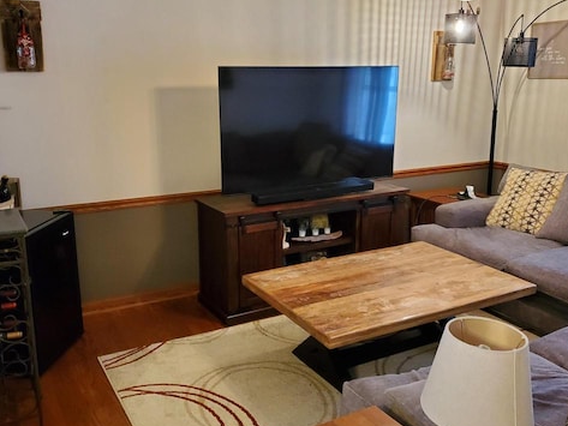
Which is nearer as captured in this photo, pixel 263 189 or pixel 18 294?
pixel 18 294

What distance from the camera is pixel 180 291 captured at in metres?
4.12

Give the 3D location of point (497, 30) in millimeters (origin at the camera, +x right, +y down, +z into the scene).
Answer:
(1857, -1586, 5023)

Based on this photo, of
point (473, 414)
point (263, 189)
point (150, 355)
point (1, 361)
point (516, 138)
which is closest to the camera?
point (473, 414)

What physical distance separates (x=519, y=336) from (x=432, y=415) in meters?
0.25

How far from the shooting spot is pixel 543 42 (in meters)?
4.66

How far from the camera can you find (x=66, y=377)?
3070mm

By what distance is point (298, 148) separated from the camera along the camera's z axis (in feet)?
12.9

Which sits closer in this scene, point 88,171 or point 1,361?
point 1,361

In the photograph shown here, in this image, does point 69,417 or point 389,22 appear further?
point 389,22

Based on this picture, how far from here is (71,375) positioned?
309 centimetres

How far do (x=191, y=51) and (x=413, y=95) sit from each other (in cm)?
195

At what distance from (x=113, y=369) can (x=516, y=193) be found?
2936 millimetres

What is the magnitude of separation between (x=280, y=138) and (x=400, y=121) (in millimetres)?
1394

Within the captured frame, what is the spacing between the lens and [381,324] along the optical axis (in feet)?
8.22

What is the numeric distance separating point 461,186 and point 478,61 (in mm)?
1111

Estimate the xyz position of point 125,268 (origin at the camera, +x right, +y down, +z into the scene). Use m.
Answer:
(-1.05, 0.37, 3.91)

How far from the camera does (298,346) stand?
11.0 ft

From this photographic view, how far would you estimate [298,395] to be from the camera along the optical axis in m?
2.88

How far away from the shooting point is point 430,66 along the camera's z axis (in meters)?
4.82

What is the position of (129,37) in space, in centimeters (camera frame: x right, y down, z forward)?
(-95, -108, 361)

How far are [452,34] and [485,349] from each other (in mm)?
3479

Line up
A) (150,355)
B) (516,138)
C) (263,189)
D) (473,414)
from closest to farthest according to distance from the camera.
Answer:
1. (473,414)
2. (150,355)
3. (263,189)
4. (516,138)
